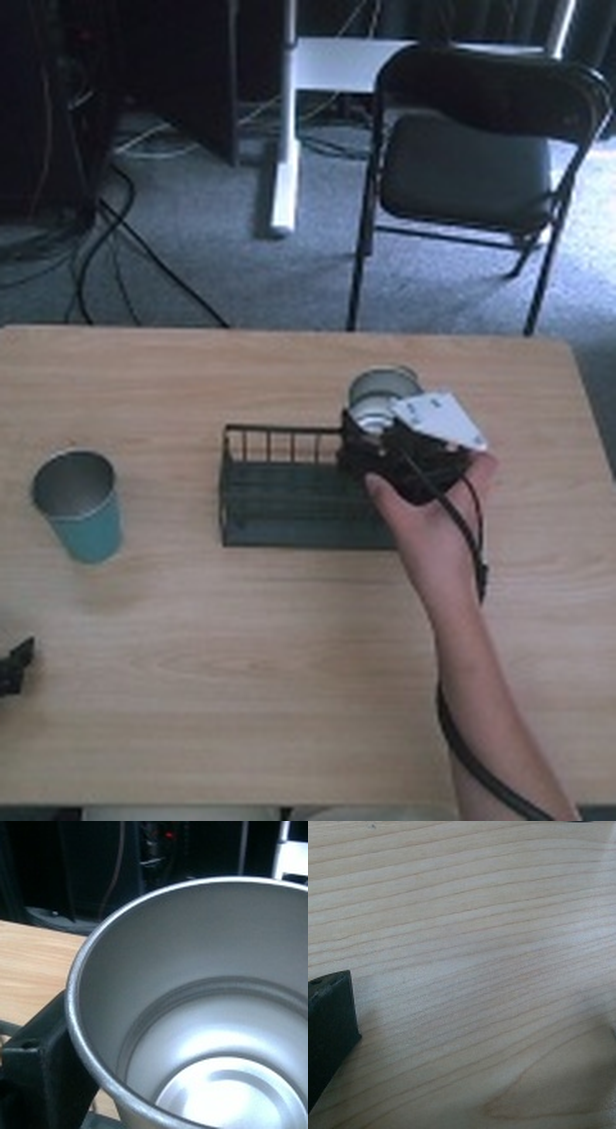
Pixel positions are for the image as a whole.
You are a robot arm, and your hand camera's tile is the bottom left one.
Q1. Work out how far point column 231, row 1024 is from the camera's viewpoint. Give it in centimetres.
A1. 12.5

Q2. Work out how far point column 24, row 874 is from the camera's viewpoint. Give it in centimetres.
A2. 151.2

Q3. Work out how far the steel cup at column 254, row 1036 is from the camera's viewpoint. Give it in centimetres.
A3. 12.4

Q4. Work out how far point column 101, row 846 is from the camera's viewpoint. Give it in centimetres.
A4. 140.4

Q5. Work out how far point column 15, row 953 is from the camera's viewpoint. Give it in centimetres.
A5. 46.8

